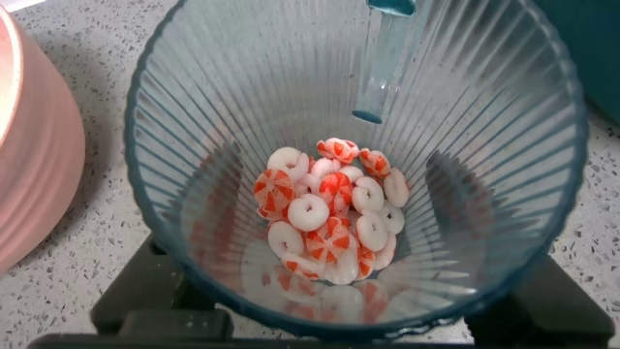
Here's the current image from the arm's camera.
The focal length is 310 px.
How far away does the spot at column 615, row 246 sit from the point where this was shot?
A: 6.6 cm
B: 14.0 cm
B
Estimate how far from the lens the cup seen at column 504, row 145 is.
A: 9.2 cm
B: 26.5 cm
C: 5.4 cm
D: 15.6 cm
A
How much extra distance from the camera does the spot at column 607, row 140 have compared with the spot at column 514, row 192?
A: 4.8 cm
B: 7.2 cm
B
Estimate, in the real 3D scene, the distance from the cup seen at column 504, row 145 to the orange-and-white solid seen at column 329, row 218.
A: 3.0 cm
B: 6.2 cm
B
